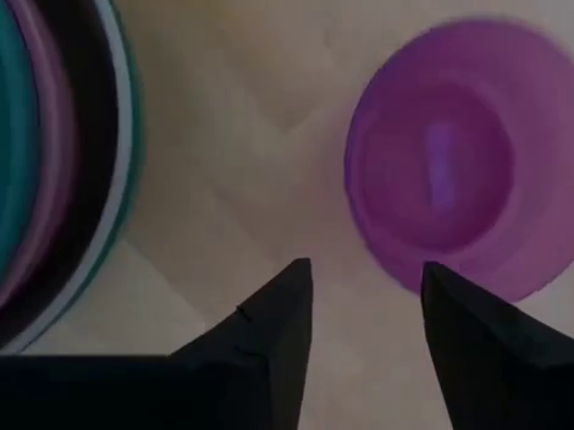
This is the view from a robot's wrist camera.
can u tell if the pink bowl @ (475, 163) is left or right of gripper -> right
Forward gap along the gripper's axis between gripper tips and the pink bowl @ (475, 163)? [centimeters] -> 11.1 cm
